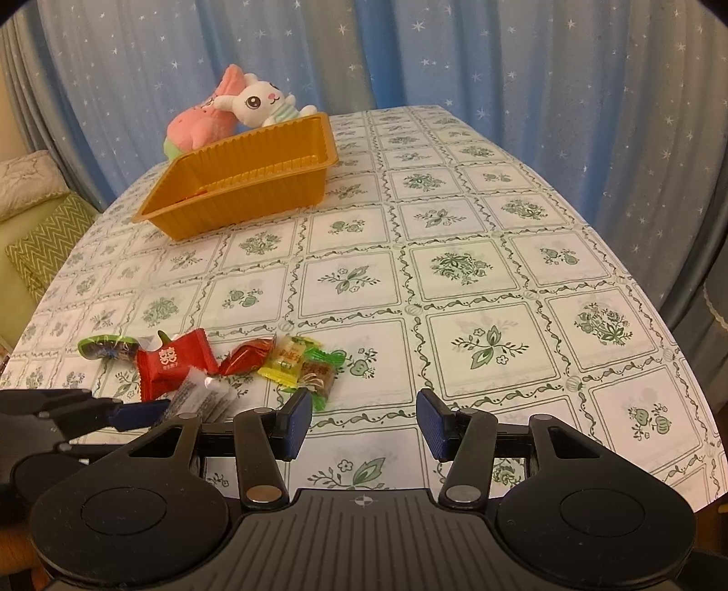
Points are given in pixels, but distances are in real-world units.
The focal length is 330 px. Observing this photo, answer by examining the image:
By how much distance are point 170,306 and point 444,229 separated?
29.2 cm

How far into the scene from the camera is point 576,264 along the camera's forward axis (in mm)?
269

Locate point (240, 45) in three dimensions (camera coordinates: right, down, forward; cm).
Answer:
(-33.3, -72.9, 65.8)

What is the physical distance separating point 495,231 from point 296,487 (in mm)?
289

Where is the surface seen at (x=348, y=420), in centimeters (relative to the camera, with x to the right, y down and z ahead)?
(-0.9, 6.6, 20.6)

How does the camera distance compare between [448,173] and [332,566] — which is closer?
[332,566]

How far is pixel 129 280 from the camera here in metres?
0.361

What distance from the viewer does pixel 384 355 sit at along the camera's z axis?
0.236 meters

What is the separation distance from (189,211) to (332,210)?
0.177 m

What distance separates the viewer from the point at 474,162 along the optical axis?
43.5cm

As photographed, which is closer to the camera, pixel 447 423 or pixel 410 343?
pixel 447 423

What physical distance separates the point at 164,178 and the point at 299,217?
0.243 m

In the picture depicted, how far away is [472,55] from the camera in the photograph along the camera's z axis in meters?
0.638

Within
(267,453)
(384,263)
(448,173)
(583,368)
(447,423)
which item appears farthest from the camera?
(448,173)

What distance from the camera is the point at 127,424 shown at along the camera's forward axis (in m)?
0.175

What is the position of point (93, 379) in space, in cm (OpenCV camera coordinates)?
(-26.9, 6.5, 25.6)

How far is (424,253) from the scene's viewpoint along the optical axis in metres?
0.309

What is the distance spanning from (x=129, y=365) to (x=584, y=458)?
33.9 cm

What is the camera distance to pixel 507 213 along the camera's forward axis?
0.337 meters

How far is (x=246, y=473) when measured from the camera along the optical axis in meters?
0.063

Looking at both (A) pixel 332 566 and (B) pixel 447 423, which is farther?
(B) pixel 447 423

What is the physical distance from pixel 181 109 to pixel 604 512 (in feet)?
3.977

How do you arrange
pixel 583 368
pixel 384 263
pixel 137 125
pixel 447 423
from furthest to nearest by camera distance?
1. pixel 137 125
2. pixel 384 263
3. pixel 583 368
4. pixel 447 423
